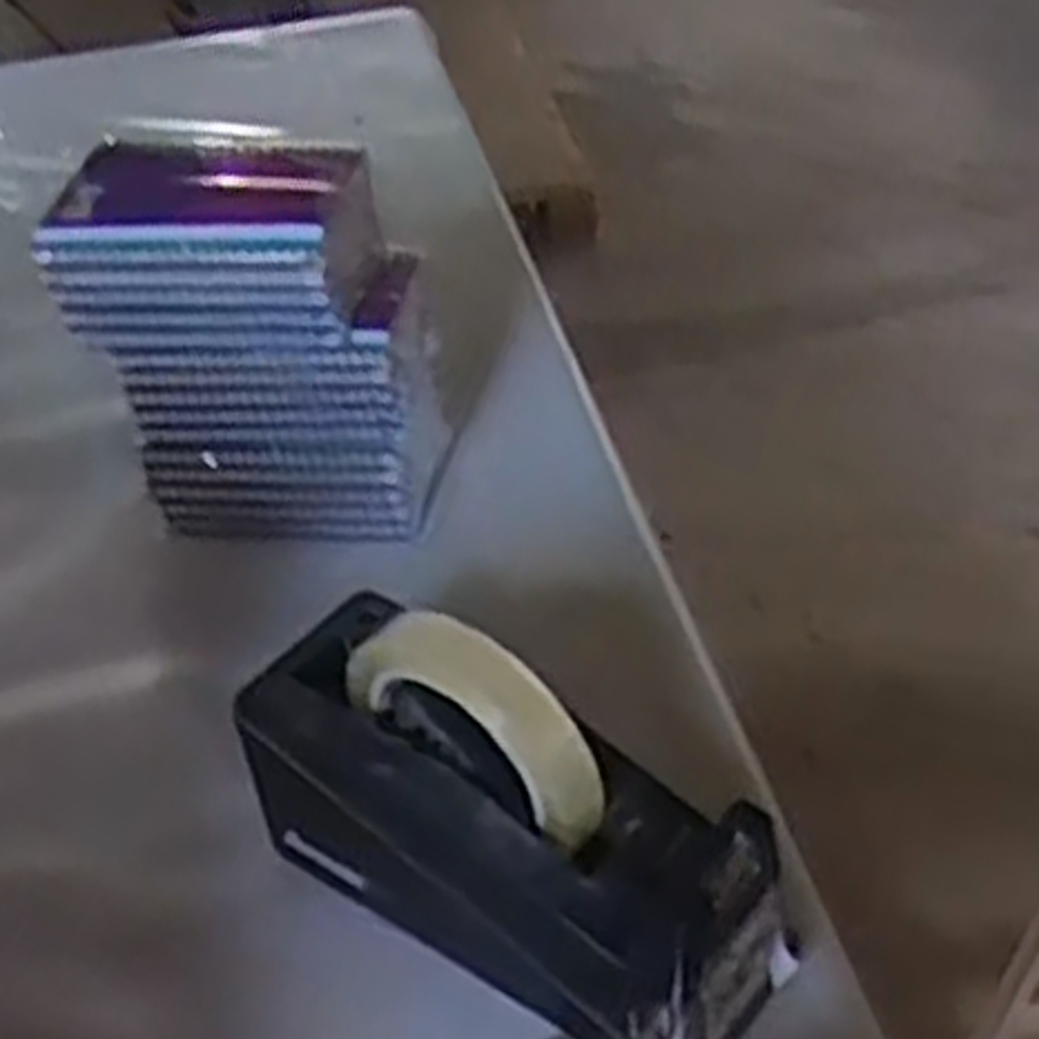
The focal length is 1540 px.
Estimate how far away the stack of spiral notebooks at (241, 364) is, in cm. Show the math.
Edges: (34, 263), (420, 263)
Physical span ≈ 18.8 cm
Apparent span = 420 − 34 = 386 px
Distance from the camera = focal length × physical span ÷ apparent span = 1540 × 18.8 ÷ 386 = 75.0 cm
